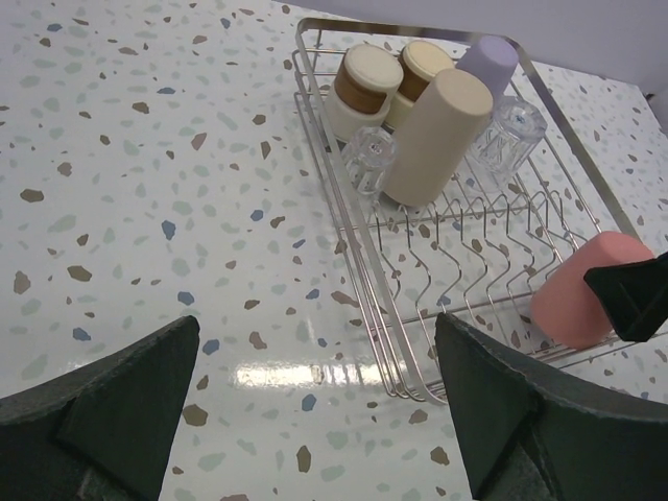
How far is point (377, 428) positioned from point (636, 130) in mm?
736

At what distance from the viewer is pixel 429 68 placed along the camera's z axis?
450mm

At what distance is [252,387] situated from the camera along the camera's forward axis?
0.35 metres

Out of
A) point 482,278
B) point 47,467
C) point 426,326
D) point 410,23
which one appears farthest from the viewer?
point 410,23

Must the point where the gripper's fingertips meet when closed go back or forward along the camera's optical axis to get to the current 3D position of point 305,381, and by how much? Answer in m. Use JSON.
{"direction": "forward", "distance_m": 0.222}

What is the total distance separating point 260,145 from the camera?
18.67 inches

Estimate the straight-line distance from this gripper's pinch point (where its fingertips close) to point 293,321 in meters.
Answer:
0.25

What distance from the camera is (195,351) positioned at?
0.14 metres

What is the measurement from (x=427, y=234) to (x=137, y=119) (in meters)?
0.35

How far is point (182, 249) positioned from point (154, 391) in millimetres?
303

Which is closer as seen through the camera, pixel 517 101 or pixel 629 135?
pixel 517 101

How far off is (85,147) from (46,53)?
0.446 feet

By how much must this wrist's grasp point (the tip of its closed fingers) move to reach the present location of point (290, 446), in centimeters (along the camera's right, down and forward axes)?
(-3.4, 13.9, 19.5)

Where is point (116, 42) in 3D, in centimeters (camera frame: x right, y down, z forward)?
(-26.8, -25.3, 48.1)

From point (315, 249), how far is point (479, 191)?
0.26 meters

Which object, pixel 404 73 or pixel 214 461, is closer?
pixel 214 461

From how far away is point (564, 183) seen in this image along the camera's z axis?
60.8cm

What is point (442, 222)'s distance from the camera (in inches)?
19.80

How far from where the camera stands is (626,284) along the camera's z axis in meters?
0.32

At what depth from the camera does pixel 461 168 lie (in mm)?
558

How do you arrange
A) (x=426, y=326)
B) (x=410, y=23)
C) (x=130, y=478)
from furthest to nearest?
(x=410, y=23) > (x=426, y=326) > (x=130, y=478)

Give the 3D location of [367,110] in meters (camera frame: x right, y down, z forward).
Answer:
(0.029, -0.154, 0.435)

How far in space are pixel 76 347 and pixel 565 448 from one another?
368mm

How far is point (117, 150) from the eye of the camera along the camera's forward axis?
1.370ft

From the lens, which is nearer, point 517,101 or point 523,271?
point 517,101

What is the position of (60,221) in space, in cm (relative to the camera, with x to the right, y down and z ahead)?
(-25.8, -2.9, 37.0)

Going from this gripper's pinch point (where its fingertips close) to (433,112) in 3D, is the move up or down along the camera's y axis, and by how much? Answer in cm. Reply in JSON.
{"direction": "up", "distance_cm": 15.4}
